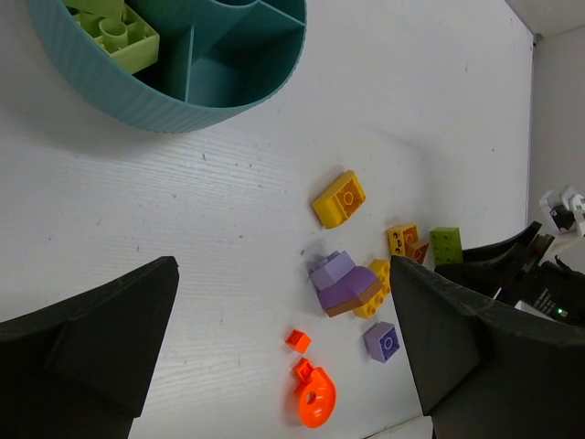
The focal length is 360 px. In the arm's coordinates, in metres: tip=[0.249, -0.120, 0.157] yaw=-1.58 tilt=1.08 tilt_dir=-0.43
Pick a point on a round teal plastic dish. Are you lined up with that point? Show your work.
Round teal plastic dish: pixel (228, 54)
Going straight down, the gripper lands at: (164, 253)
Gap right in the picture ≈ 0.037 m
Gap up in the picture ≈ 0.153 m
Picture right, in the arm's axes = (cos(yaw), sin(yaw)) = (cos(-1.58), sin(-1.58)) = (-0.009, -1.000)
Picture up, in the arm's axes = (-sin(yaw), cos(yaw)) = (1.000, -0.009)
Move = gap right × picture right + gap up × picture up = 0.037 × (-0.009, -1.000) + 0.153 × (1.000, -0.009) = (0.153, -0.038) m
New position = tip + move = (0.249, -0.120) + (0.153, -0.038) = (0.402, -0.158) m
Length of the move = √(0.153² + (-0.038)²) = 0.158 m
Lined up (within 0.02 m)? 0.158 ≥ 0.02, so no
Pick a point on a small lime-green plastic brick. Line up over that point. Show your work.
Small lime-green plastic brick: pixel (445, 238)
Going straight down, the gripper lands at: (164, 253)
Gap right in the picture ≈ 0.363 m
Gap up in the picture ≈ 0.012 m
Picture right, in the arm's axes = (cos(yaw), sin(yaw)) = (cos(-1.58), sin(-1.58)) = (-0.009, -1.000)
Picture up, in the arm's axes = (-sin(yaw), cos(yaw)) = (1.000, -0.009)
Move = gap right × picture right + gap up × picture up = 0.363 × (-0.009, -1.000) + 0.012 × (1.000, -0.009) = (0.009, -0.363) m
New position = tip + move = (0.249, -0.120) + (0.009, -0.363) = (0.258, -0.483) m
Length of the move = √(0.009² + (-0.363)²) = 0.363 m
Lined up to begin with (within 0.02 m)? 0.363 ≥ 0.02, so no
